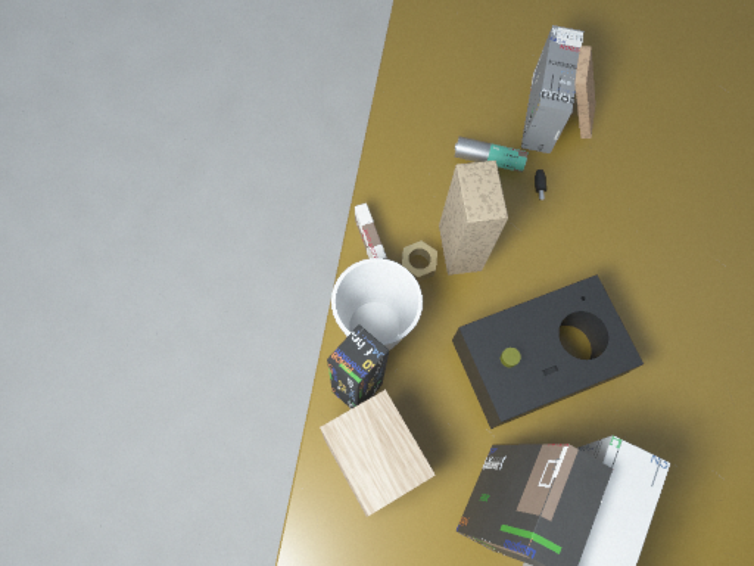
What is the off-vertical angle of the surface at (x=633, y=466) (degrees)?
90 deg
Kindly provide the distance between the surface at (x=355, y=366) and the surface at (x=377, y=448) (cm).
7 centimeters
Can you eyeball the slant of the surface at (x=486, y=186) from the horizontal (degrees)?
0 deg
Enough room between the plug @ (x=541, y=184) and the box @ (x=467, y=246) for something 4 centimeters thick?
yes
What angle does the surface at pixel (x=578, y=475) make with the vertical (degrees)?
77 deg
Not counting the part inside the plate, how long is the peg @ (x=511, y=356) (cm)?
1 centimeter
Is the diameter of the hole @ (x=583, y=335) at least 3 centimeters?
yes
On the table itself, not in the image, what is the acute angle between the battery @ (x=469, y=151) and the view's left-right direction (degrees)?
14 deg
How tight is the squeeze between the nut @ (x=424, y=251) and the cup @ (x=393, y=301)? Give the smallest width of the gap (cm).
3 centimeters
